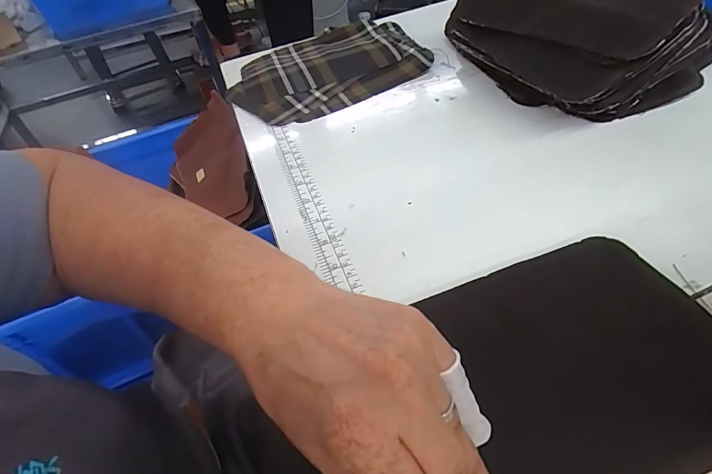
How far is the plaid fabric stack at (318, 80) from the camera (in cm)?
51.3
